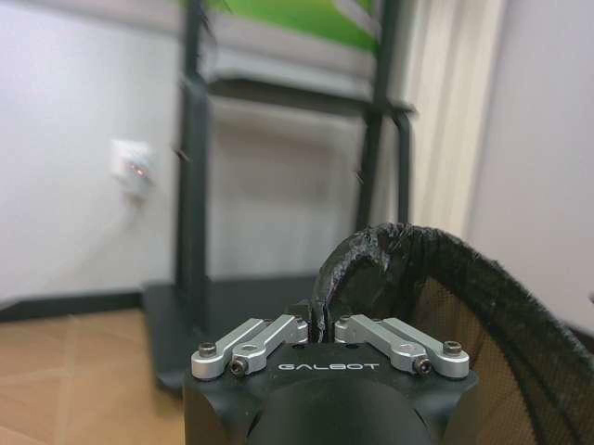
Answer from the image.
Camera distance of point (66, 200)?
around 85.2 centimeters
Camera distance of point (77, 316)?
around 91.4 centimeters
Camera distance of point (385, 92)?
around 102.5 centimeters
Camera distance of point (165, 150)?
around 92.8 centimeters
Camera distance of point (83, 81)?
around 81.3 centimeters
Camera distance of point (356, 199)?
around 110.5 centimeters
